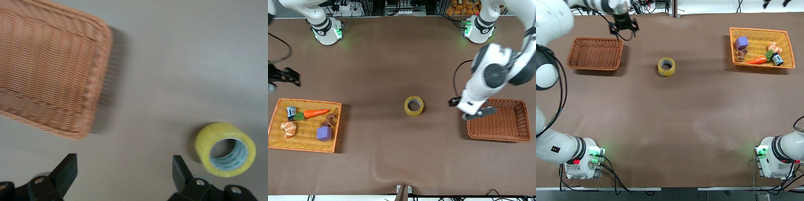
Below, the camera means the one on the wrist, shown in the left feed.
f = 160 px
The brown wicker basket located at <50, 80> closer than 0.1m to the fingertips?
no
